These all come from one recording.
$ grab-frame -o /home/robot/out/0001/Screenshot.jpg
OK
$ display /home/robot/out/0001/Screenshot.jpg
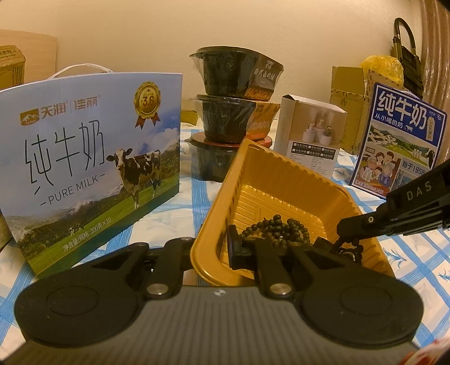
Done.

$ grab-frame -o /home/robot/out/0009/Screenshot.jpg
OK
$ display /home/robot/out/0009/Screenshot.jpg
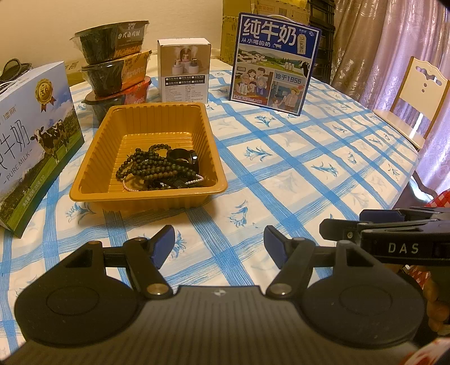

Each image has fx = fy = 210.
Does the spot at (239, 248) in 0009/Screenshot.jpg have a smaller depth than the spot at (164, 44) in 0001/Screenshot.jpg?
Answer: Yes.
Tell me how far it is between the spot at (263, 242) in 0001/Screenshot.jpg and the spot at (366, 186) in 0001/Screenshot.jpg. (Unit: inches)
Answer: 19.7 inches.
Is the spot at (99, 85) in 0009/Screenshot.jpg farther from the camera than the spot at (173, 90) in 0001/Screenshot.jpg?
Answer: Yes.
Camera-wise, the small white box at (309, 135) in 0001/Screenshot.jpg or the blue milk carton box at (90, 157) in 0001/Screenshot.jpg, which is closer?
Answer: The blue milk carton box.
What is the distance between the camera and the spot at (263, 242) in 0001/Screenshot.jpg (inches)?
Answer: 3.9 inches.
